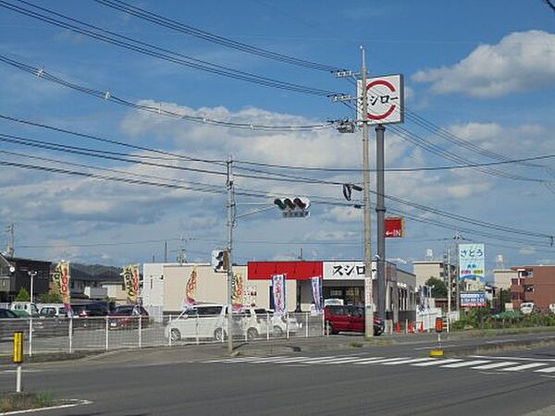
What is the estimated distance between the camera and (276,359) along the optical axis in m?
28.8

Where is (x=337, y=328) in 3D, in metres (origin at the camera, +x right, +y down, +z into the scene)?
(3.60, 7.28, 48.81)

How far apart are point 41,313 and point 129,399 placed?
47.1 meters

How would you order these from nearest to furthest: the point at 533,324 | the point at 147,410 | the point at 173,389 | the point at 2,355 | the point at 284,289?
the point at 147,410 → the point at 173,389 → the point at 2,355 → the point at 284,289 → the point at 533,324

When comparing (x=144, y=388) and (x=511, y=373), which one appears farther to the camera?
(x=511, y=373)

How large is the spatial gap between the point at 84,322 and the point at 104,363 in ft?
13.0

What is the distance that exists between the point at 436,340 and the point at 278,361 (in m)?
17.1

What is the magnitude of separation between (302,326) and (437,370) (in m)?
22.9

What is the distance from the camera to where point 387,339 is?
40375mm

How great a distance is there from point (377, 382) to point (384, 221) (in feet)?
121

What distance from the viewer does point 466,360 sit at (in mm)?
26781

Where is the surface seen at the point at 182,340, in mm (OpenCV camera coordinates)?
(-4308, 6031, 36750)

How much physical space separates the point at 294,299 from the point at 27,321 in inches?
1943

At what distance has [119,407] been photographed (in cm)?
1423

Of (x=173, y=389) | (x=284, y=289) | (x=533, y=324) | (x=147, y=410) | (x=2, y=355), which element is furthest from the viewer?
(x=533, y=324)

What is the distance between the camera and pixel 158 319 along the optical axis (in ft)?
117

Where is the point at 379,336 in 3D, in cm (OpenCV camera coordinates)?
(550, 694, 4350)

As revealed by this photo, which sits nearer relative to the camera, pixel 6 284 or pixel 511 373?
pixel 511 373

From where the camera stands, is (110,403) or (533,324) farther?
(533,324)

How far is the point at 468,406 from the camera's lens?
48.1 ft

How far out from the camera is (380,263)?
177 ft

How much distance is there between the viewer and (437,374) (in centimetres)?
2106

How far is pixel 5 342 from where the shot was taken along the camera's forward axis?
96.5 feet
